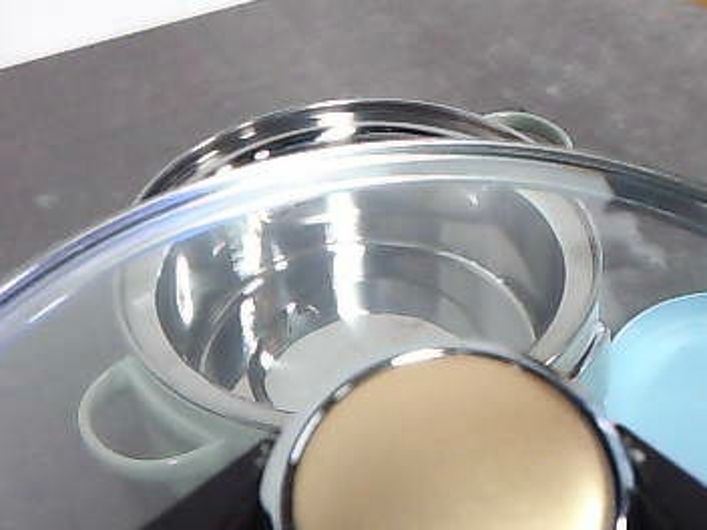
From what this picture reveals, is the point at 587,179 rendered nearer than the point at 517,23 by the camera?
Yes

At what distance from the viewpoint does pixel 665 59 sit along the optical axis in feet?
2.581

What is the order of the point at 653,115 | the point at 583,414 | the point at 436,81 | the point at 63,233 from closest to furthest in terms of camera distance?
the point at 583,414 → the point at 63,233 → the point at 653,115 → the point at 436,81

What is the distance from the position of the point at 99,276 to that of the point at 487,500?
4.93 inches

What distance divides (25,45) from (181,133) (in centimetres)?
20.5

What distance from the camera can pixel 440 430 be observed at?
0.101 m

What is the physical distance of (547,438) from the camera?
100mm

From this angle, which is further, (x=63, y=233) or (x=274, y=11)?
(x=274, y=11)

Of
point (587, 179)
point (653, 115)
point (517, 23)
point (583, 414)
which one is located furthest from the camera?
point (517, 23)

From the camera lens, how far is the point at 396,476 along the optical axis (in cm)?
9.8

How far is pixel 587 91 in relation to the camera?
76.0 centimetres

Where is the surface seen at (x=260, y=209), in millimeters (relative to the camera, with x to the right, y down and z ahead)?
(-20, -12, 205)

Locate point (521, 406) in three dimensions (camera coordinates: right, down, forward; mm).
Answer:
(19, 16, 103)

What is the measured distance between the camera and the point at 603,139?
71.1 cm

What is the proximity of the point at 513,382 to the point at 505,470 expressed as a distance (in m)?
0.012

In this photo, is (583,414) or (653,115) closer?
(583,414)

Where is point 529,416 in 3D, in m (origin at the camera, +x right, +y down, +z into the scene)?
(0.020, 0.017, 0.102)

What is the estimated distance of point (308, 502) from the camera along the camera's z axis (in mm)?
98

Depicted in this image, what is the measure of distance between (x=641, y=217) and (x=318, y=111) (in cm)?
33.8

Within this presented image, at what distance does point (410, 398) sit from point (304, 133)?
0.426 metres

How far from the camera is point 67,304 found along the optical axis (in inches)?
7.75

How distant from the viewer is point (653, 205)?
0.676 feet

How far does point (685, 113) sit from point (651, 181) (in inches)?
22.44
